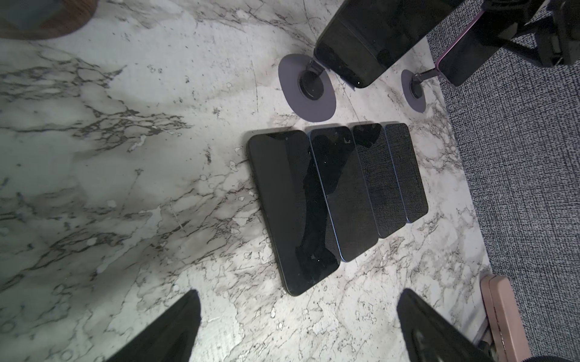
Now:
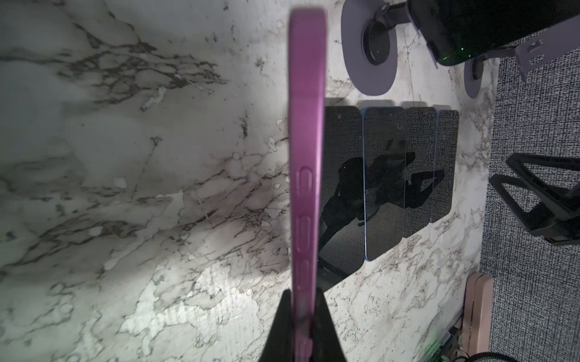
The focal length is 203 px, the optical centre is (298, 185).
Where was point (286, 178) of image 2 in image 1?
[249, 192]
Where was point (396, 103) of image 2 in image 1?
[341, 124]
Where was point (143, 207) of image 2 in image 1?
[129, 221]
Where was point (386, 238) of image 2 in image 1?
[359, 238]
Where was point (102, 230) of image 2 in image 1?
[97, 240]
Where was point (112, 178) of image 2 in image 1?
[105, 201]
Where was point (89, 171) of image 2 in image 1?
[89, 196]
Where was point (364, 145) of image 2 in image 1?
[315, 158]
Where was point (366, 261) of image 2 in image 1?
[344, 263]
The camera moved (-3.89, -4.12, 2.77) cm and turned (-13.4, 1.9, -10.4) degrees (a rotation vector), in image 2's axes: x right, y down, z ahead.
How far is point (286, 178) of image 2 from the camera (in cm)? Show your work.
In image 1: (249, 192)
Lens distortion: small
Corrected for the turn = (249, 192) rotated by (13.4, -1.9, 10.4) degrees = (244, 134)
Parallax in y = 134 − 178 = -44 px
Pixels from centre = 134 − 185 = -51 px
Depth = (focal length × move down − pixels from centre × move ahead) / parallax = (203 × (-4.12) − (-51) × 2.77) / (-44) = (-836.36 − (-141.27)) / (-44) = -695.09 / (-44) = 15.8 cm
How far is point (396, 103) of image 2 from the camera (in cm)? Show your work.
In image 1: (341, 124)
Lens distortion: small
Corrected for the turn = (341, 124) rotated by (13.4, -1.9, 10.4) degrees = (354, 78)
Parallax in x = 354 − 396 = -42 px
Pixels from centre = 354 − 298 = 56 px
Depth = (focal length × move right − pixels from centre × move ahead) / parallax = (203 × (-3.89) − 56 × 2.77) / (-42) = (-789.67 − 155.12) / (-42) = -944.79 / (-42) = 22.5 cm
